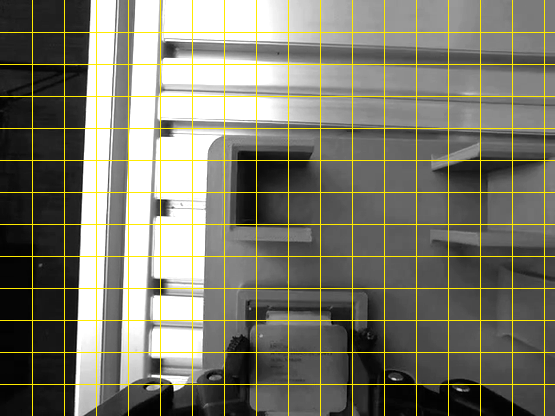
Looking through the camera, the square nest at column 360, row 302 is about 15.2 cm away.
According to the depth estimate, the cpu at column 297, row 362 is 14.8 cm from the camera.
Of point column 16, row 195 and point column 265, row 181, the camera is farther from point column 16, row 195.
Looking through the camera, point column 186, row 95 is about 17.3 cm away.
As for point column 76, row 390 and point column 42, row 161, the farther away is point column 42, row 161.
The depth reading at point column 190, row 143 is 17.2 cm.
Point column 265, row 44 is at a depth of 17.2 cm.
